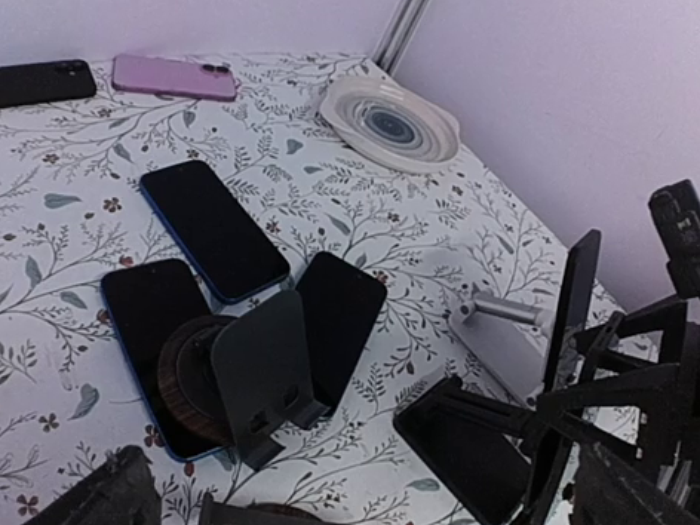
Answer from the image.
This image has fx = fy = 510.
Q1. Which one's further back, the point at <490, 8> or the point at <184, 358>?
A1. point at <490, 8>

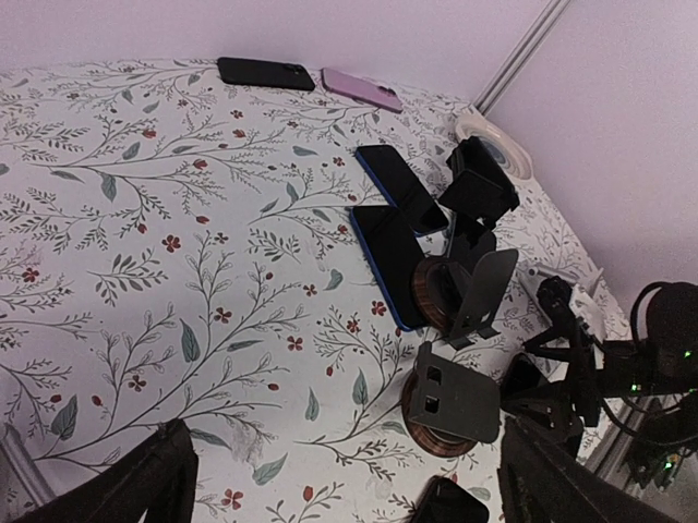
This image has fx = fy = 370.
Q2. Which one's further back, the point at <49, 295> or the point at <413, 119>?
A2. point at <413, 119>

